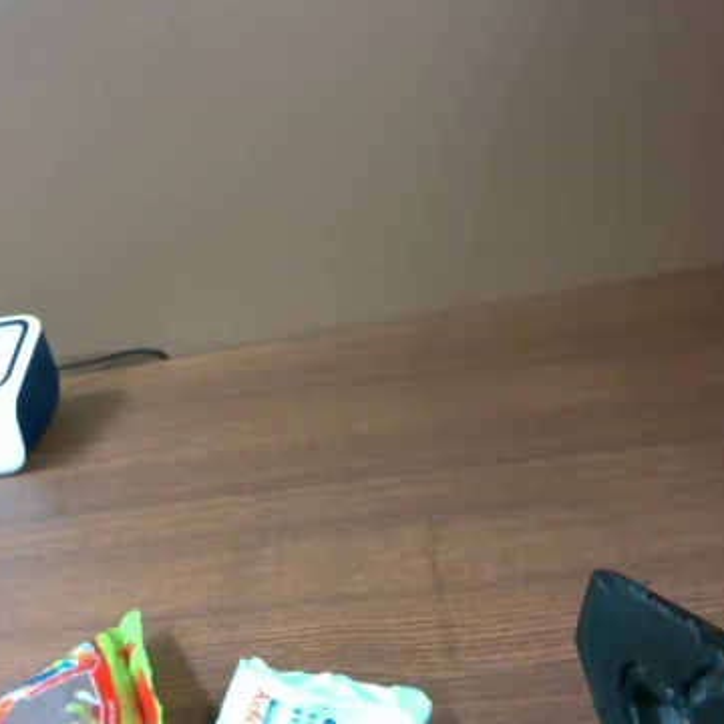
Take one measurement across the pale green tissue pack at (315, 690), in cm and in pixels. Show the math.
Physical size: about 7.5 cm
Endpoints: (228, 690), (417, 690)
Size in pixels = 417 - 228 = 189 px
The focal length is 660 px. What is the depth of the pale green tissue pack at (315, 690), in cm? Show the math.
Distance = focal length * physical size / size in pixels = 660 * 7.5 / 189 = 26.2 cm
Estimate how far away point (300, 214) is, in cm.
58.4
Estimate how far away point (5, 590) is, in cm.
38.6
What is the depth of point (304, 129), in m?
0.551
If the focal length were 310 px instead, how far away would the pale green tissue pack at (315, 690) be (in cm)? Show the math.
Distance = focal length * physical size / size in pixels = 310 * 7.5 / 189 = 12.3 cm
